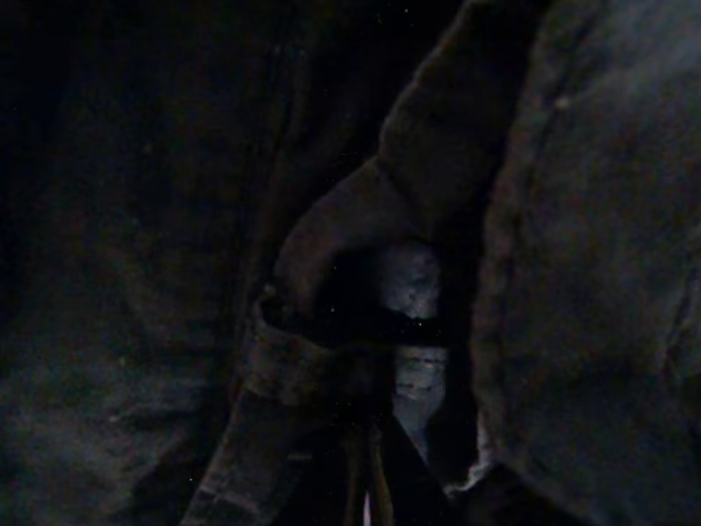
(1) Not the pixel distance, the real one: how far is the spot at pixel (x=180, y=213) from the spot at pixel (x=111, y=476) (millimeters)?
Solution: 50 mm
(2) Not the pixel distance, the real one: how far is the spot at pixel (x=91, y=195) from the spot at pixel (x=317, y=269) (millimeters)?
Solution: 40 mm
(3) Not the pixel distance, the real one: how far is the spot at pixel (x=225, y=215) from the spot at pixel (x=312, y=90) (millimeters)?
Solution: 26 mm
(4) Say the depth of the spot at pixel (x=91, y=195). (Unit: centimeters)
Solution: 8.2 cm
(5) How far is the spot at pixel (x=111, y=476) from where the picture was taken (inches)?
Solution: 3.6 in
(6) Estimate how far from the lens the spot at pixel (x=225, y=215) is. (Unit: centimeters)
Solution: 8.7 cm
